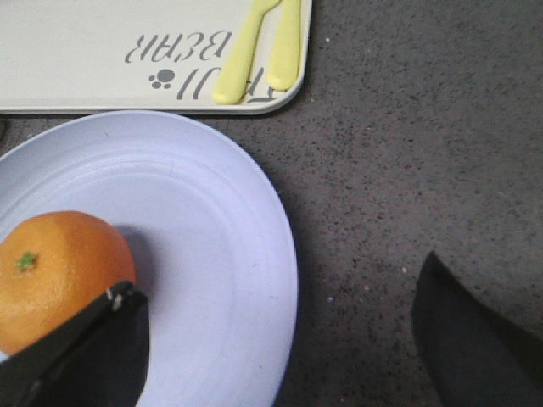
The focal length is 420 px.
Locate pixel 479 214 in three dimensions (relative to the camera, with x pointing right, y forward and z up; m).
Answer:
(0.114, 0.228, -0.011)

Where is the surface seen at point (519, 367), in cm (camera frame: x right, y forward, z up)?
(4.2, 7.0, -2.9)

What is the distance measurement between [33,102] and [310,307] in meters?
0.262

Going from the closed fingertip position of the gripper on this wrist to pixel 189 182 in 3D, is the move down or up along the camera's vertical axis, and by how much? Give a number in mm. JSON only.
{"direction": "up", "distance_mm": 39}

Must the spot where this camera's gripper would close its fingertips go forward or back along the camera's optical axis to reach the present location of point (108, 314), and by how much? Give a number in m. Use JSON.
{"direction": "back", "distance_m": 0.022}

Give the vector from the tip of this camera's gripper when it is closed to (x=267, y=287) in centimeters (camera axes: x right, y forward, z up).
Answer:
(-0.4, 9.7, -1.6)

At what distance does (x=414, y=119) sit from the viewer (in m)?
0.263

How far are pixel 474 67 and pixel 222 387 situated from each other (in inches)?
9.66

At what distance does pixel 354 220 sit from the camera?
9.40 inches

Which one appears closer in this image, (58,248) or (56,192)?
(58,248)

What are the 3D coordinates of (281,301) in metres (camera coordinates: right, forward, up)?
(0.006, 0.201, -0.052)

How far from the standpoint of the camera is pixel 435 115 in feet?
0.857

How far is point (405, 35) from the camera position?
29.6 cm

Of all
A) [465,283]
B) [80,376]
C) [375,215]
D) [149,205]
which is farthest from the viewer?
[149,205]

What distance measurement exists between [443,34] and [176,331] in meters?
0.259

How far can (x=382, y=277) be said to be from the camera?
22.2 centimetres

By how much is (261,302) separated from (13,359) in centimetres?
14.4

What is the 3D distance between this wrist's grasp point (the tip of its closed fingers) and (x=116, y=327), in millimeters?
43

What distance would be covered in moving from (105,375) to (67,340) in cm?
1.6

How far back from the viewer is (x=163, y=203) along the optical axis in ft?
0.849

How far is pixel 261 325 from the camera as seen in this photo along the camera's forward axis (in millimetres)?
206

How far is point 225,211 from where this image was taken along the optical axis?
24.4 cm

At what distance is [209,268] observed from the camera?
236 millimetres

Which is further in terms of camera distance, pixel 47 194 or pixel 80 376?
pixel 47 194

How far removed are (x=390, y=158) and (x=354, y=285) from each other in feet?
0.268

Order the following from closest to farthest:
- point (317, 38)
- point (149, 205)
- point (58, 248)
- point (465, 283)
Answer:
point (58, 248) < point (465, 283) < point (149, 205) < point (317, 38)
